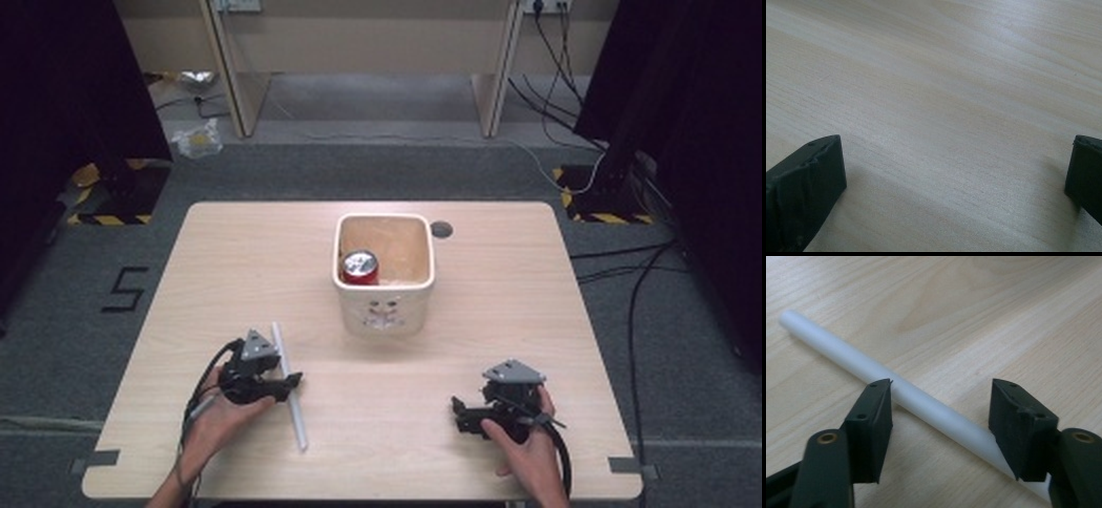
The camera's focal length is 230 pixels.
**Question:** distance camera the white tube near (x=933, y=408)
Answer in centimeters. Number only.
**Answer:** 10.5

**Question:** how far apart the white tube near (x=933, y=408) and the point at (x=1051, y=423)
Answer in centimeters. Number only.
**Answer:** 5.2

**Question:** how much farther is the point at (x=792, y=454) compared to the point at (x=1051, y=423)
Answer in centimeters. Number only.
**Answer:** 3.5

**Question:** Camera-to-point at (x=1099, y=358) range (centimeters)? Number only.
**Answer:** 13.3

